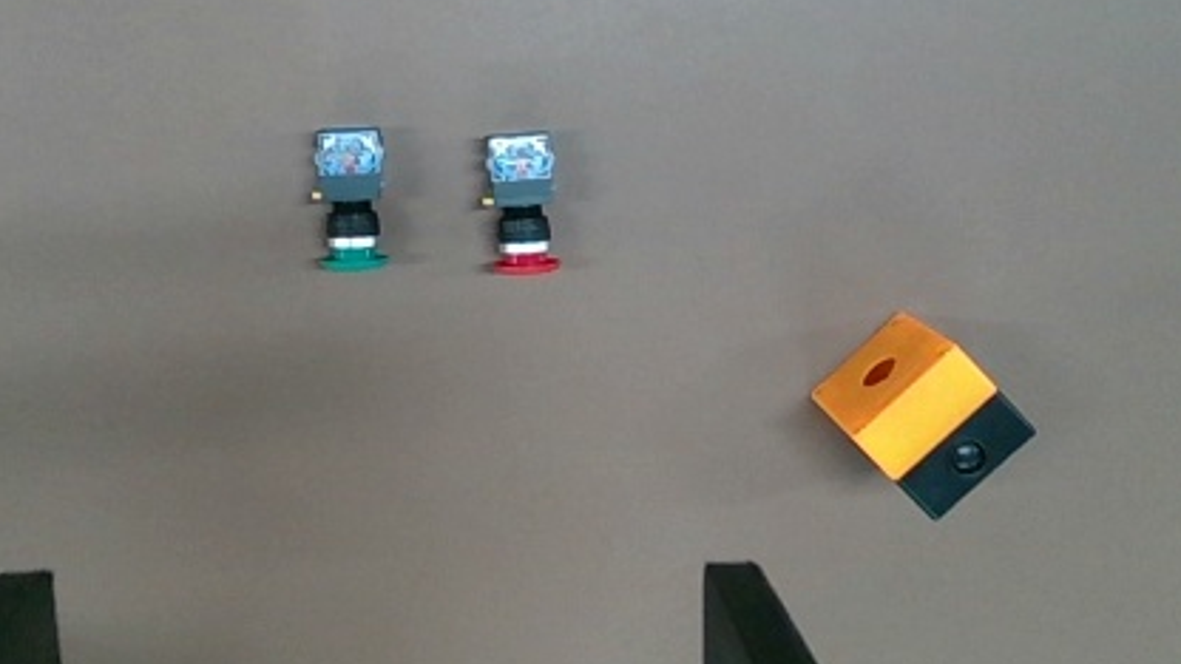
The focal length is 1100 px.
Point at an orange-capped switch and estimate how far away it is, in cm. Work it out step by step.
Position in the image: (918, 407)
Edge pixels: (864, 347), (982, 477)
Apparent size = sqrt((982 - 864)**2 + (477 - 347)**2) = 176 px
Real size ~ 9.1 cm
Depth = focal length * real size / apparent size = 1100 * 9.1 / 176 = 56.9 cm
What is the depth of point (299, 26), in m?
0.617
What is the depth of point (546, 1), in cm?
61.3
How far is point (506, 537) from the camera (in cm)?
65.8
